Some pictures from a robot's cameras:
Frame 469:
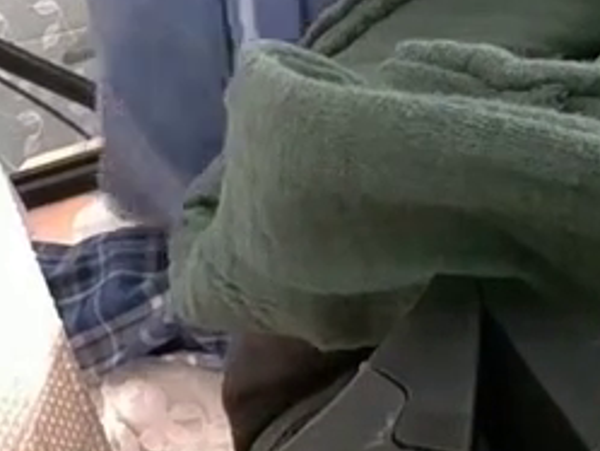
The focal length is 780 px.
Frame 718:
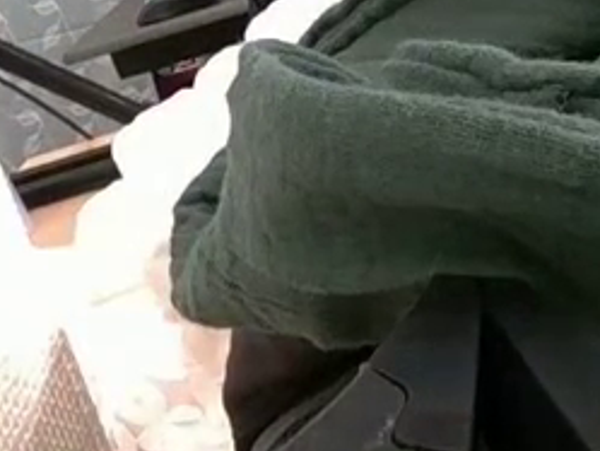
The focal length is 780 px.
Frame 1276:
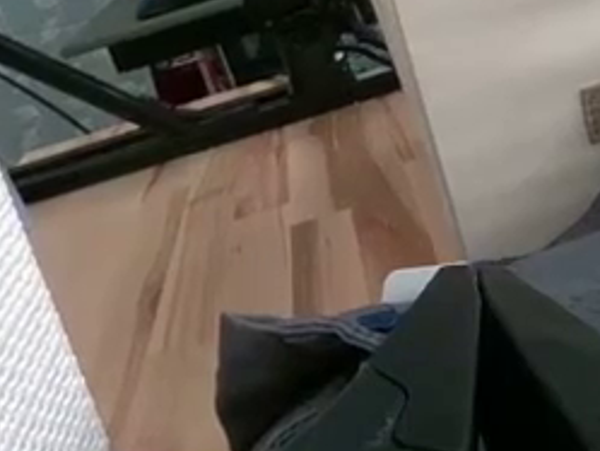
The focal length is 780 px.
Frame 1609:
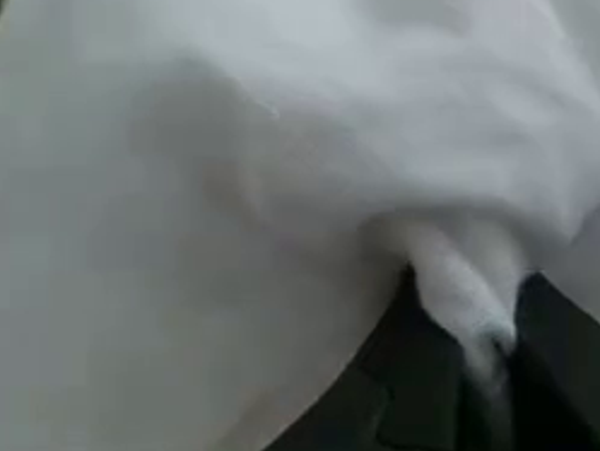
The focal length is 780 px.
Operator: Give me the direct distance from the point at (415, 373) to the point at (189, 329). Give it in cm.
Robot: 6.7cm
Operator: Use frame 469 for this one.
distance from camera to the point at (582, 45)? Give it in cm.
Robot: 14.8cm
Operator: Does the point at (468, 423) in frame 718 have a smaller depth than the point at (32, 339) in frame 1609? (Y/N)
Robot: Y
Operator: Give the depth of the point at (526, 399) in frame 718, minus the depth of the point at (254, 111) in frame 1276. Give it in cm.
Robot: -63.7cm
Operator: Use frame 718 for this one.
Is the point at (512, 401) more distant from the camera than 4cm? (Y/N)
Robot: Y
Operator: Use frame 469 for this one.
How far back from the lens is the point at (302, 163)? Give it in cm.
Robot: 10.6cm
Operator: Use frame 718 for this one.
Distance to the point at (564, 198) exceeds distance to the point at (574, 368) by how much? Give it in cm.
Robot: 2.4cm
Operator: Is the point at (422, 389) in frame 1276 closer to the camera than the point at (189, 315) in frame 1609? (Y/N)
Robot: Y
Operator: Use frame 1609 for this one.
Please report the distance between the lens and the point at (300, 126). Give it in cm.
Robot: 11.4cm
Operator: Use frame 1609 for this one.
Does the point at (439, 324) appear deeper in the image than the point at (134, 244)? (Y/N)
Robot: N
